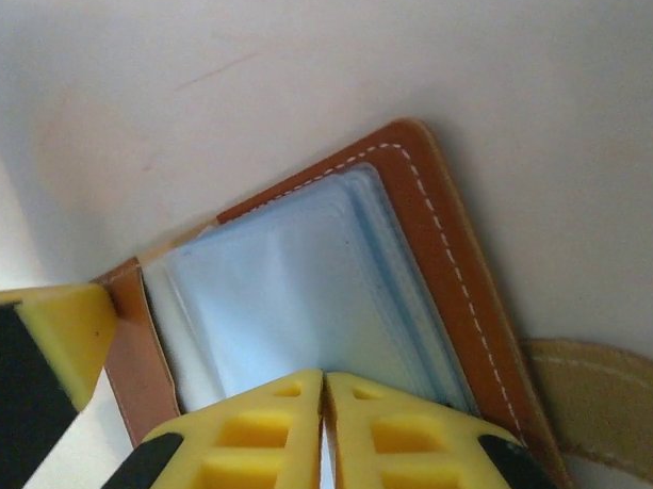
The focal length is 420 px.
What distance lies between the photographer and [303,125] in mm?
79

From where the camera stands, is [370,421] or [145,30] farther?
[145,30]

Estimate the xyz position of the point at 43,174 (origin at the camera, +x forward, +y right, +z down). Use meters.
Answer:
(0.151, -0.104, -0.026)

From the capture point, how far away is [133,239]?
12.9cm

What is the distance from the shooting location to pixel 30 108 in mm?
140

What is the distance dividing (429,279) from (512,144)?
0.026 metres

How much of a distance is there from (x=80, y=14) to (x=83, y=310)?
8.4 centimetres

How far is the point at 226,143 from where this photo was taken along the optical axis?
0.092m

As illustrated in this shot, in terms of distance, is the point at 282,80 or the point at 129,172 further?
the point at 129,172

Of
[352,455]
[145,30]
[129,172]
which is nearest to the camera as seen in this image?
[352,455]

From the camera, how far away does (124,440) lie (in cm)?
19.4

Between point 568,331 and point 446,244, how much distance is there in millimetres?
23

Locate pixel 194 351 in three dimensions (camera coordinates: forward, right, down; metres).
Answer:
(0.124, -0.039, 0.032)

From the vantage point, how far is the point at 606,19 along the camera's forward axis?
5.0cm

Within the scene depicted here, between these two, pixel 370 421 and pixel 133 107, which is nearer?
pixel 370 421

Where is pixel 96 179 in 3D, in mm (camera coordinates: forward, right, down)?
(130, -72, -20)

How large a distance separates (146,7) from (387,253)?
0.077m

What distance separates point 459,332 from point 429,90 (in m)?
0.040

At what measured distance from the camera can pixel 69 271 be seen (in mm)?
166

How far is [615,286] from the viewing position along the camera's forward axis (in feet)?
0.192

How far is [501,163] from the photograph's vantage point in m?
0.062

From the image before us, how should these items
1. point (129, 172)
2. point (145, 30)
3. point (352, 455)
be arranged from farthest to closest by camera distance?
point (129, 172) → point (145, 30) → point (352, 455)
